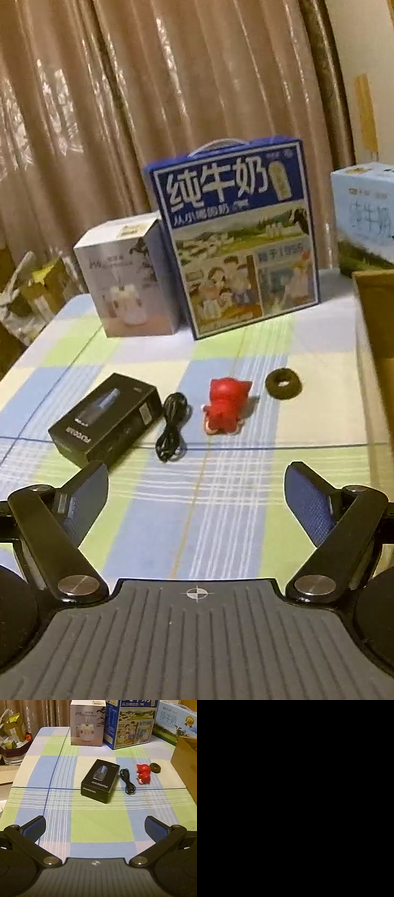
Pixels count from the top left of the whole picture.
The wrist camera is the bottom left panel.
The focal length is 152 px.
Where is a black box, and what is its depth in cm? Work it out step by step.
Location: (100, 781)
Edge pixels: (86, 774), (114, 785)
Apparent size = √((114 - 86)² + (785 - 774)²) = 30 px
Real size ≈ 8.3 cm
Depth = focal length × real size / apparent size = 152 × 8.3 / 30 = 42.1 cm
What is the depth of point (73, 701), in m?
0.52
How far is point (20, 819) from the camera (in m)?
0.34
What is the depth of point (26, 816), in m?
0.35
